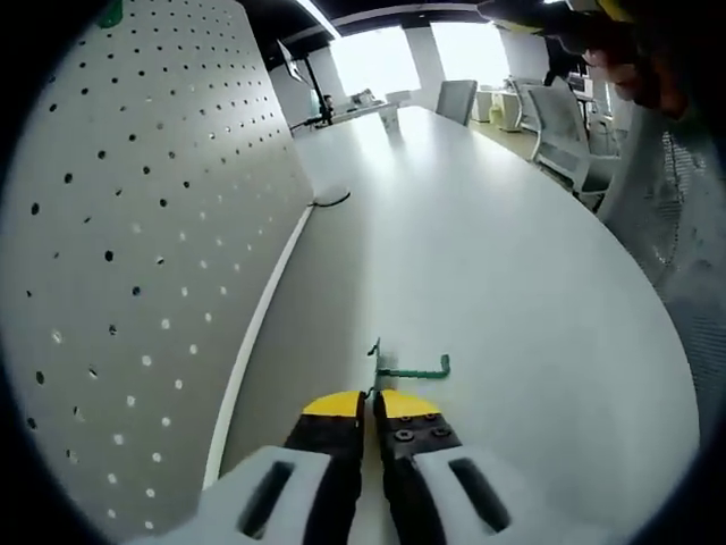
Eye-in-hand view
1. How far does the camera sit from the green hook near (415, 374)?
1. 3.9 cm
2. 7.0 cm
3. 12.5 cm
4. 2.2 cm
3
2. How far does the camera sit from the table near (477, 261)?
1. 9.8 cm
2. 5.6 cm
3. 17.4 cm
3
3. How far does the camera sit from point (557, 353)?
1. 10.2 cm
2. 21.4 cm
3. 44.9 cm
1
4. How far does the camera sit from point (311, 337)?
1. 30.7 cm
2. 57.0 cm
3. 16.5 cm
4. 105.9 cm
3
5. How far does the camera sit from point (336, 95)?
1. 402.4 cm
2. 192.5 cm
1
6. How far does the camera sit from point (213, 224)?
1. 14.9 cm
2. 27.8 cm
1
